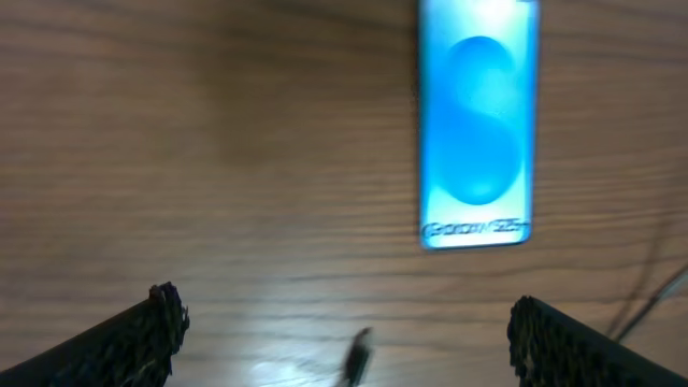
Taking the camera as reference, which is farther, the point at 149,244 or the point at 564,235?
the point at 564,235

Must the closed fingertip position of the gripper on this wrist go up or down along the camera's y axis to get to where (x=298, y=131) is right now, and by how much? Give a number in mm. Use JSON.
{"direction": "up", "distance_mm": 70}

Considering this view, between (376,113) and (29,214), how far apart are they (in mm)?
196

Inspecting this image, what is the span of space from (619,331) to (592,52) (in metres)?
0.204

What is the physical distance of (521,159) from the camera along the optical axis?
0.714ft

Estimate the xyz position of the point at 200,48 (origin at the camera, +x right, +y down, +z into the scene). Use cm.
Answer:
(-8.0, -7.9, 18.9)

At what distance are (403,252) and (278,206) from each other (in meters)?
0.083

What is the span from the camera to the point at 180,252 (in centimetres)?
19.7

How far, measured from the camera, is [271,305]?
21.0 centimetres

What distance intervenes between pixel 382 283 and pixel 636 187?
0.651 ft

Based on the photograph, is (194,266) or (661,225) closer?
(194,266)

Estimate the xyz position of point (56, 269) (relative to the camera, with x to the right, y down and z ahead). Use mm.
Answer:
(-156, 41, 186)

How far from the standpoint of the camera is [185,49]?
0.188 meters

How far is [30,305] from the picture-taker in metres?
0.186

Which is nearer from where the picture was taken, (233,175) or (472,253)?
(233,175)

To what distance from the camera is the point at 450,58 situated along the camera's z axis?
0.669ft

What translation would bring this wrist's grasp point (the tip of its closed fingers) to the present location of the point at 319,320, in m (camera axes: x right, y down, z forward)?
(-0.016, 0.045, 0.121)

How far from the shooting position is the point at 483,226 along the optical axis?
0.218 meters

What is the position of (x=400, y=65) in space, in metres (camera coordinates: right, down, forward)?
(0.032, -0.078, 0.210)

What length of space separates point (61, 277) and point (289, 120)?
0.150 m

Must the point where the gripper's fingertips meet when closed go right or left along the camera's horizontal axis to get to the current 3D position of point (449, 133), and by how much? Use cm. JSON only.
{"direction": "right", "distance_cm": 6.3}

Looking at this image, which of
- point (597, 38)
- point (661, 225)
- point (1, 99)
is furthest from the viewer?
point (661, 225)

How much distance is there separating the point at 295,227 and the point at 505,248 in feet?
0.464

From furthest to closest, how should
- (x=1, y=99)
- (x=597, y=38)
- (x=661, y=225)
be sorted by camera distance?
(x=661, y=225), (x=597, y=38), (x=1, y=99)

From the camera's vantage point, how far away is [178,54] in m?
0.188

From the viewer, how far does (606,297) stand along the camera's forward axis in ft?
0.830

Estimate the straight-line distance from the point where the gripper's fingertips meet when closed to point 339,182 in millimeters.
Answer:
122
